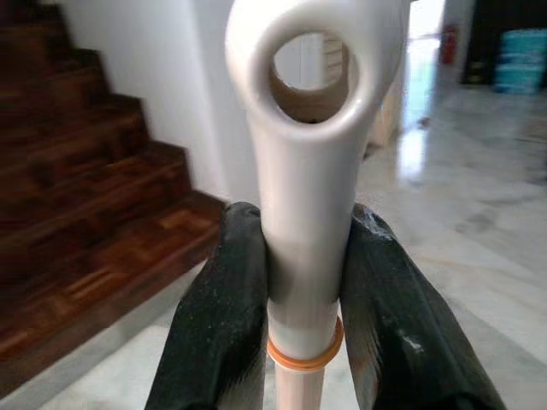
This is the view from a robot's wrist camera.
<question>Point column 200, row 73 is how far from the camera?
Options: 0.904 meters | 1.438 meters</question>
<answer>0.904 meters</answer>
<question>How far does the camera sit from point column 498, row 358?
Options: 0.818 meters | 0.231 meters | 0.435 meters</question>
<answer>0.818 meters</answer>
<question>How much distance separates the camera from point column 299, row 160?
Options: 0.009 meters | 0.033 meters | 0.017 meters | 0.063 meters</question>
<answer>0.063 meters</answer>
<question>Depth estimate for point column 526, row 350, please.
Options: 1.740 meters | 0.826 meters</question>
<answer>0.826 meters</answer>
